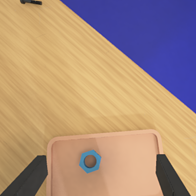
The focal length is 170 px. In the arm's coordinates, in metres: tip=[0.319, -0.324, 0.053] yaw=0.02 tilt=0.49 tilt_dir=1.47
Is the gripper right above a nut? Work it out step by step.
Nut: at (85, 166)
Where the gripper would land: (103, 156)
Offset right in the image ≈ -0.023 m
Offset up in the image ≈ -0.012 m
Image right, in the arm's axes = (cos(yaw), sin(yaw)) = (cos(0.02), sin(0.02)) = (1.000, 0.020)
Image up, in the arm's axes = (-sin(yaw), cos(yaw)) = (-0.020, 1.000)
Move = offset right × image right + offset up × image up = -0.023 × (1.000, 0.020) + (-0.012) × (-0.020, 1.000) = (-0.023, -0.012) m
Target = tip + move = (0.319, -0.324) + (-0.023, -0.012) = (0.296, -0.336) m
Length of the move = √((-0.023)² + (-0.012)²) = 0.026 m
Lined up (within 0.02 m)? 0.026 ≥ 0.02, so no
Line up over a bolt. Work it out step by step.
Bolt: at (25, 0)
Where the gripper would land: (103, 156)
Offset right in the image ≈ -0.135 m
Offset up in the image ≈ 0.252 m
Image right, in the arm's axes = (cos(yaw), sin(yaw)) = (cos(0.02), sin(0.02)) = (1.000, 0.020)
Image up, in the arm's axes = (-sin(yaw), cos(yaw)) = (-0.020, 1.000)
Move = offset right × image right + offset up × image up = -0.135 × (1.000, 0.020) + 0.252 × (-0.020, 1.000) = (-0.140, 0.249) m
Target = tip + move = (0.319, -0.324) + (-0.140, 0.249) = (0.179, -0.075) m
Length of the move = √((-0.140)² + 0.249²) = 0.286 m
Lined up already (within 0.02 m)? 0.286 ≥ 0.02, so no
